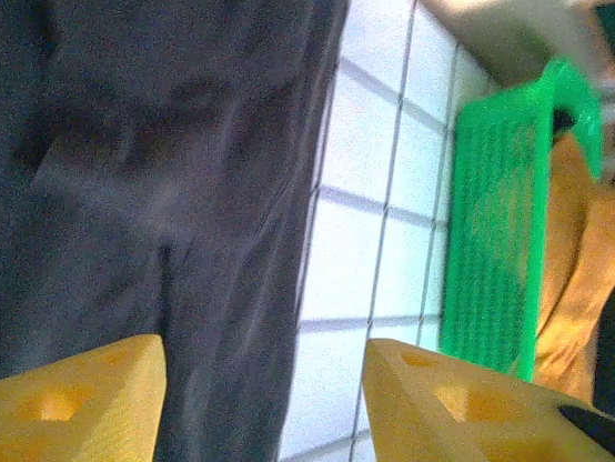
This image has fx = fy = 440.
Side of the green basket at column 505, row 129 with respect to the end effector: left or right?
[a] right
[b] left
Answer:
a
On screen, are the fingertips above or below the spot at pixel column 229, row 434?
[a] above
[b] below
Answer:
a
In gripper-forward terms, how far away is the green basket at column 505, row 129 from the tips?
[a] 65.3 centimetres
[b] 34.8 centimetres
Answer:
b
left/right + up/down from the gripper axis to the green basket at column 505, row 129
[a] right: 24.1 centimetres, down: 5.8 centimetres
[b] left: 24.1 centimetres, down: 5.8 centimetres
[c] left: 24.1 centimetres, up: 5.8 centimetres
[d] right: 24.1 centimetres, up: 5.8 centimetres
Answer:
a
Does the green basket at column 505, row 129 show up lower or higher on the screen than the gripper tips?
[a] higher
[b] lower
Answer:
a
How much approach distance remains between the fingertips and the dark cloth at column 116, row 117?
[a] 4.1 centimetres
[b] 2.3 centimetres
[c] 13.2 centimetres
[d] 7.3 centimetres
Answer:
c
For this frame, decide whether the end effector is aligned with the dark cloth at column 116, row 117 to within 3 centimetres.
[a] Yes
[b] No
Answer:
b
